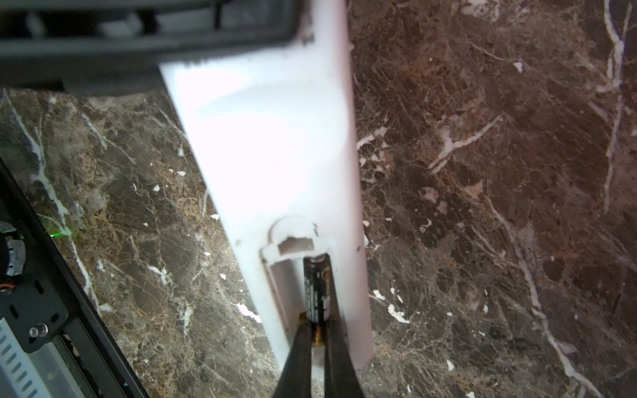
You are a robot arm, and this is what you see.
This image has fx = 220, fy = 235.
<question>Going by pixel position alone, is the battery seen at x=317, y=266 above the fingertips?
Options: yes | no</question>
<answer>yes</answer>
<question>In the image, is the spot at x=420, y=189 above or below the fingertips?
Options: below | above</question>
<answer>above</answer>
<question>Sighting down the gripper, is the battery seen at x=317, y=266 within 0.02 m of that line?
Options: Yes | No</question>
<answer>No</answer>
